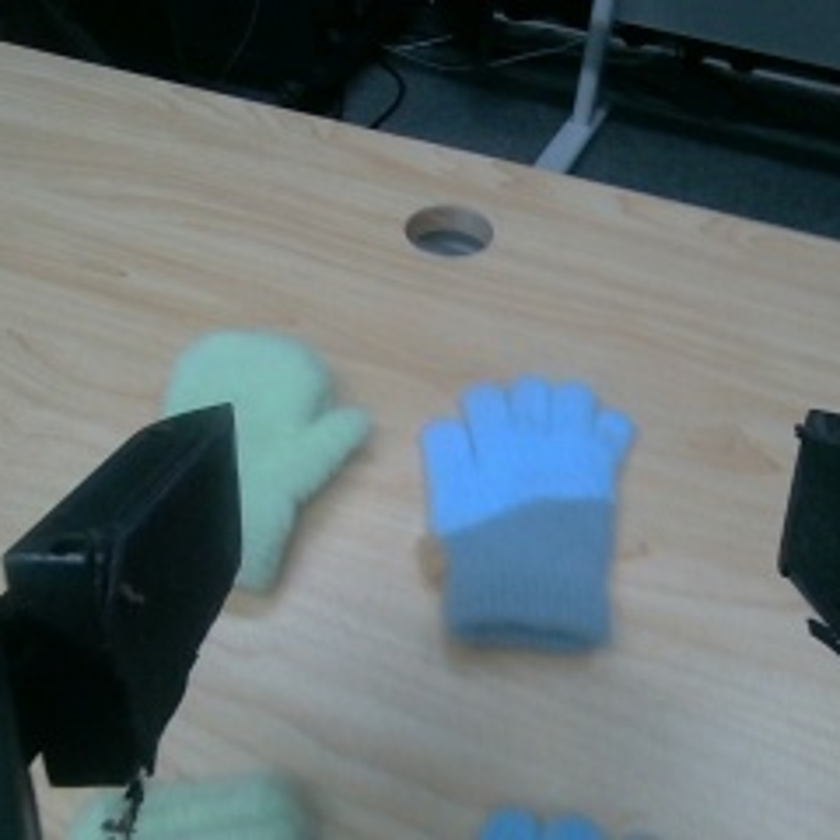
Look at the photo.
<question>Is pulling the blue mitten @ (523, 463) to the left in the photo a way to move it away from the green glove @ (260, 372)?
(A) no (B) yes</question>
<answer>(A)</answer>
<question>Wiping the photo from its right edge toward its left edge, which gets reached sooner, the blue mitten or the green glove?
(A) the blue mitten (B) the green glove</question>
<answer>(A)</answer>
